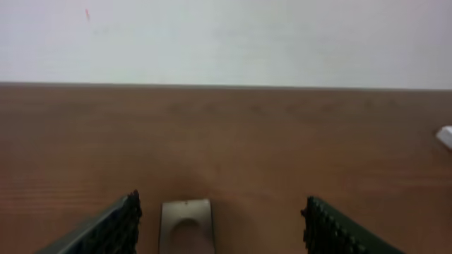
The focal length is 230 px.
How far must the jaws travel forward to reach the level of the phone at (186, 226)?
16.8 cm
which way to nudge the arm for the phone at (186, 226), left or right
left
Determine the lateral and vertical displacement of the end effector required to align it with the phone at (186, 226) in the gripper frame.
left: 6.1 cm, then down: 20.8 cm
